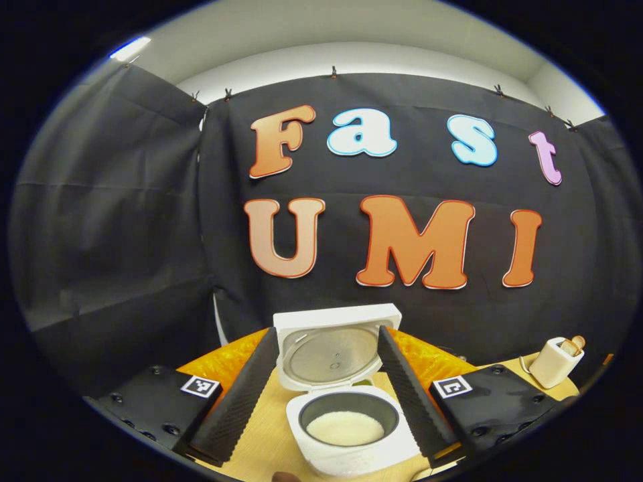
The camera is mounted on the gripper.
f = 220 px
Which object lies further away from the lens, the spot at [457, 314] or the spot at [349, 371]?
The spot at [457, 314]
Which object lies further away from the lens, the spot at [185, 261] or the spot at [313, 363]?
The spot at [185, 261]
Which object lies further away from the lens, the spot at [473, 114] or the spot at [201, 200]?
The spot at [201, 200]
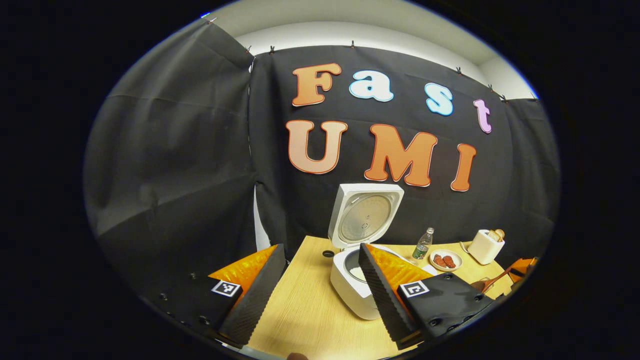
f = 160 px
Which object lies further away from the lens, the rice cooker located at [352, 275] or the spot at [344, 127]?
The spot at [344, 127]
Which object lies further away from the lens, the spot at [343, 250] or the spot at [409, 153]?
The spot at [409, 153]
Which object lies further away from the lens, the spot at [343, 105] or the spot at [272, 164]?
The spot at [272, 164]
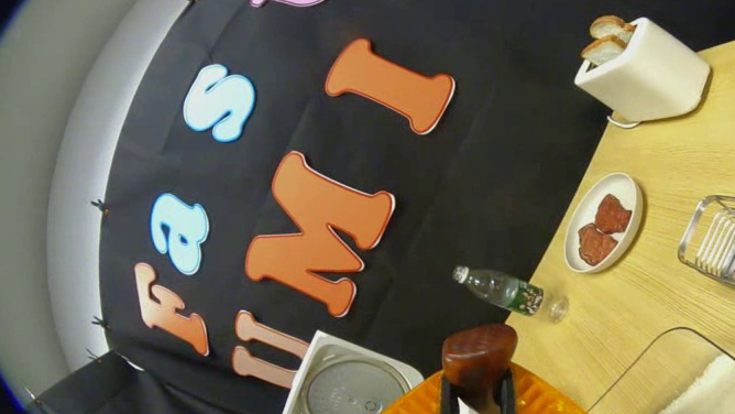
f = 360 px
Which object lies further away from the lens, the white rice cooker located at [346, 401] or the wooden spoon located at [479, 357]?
The white rice cooker
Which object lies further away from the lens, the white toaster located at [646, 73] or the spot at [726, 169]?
The white toaster located at [646, 73]
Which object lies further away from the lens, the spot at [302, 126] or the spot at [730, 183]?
The spot at [302, 126]
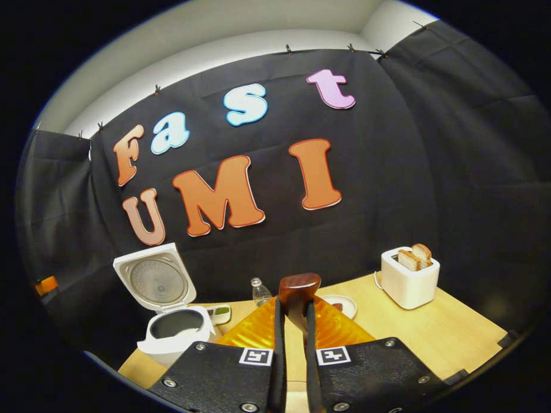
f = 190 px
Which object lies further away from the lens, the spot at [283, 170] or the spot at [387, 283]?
The spot at [283, 170]
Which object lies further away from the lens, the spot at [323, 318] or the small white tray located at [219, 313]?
The small white tray located at [219, 313]
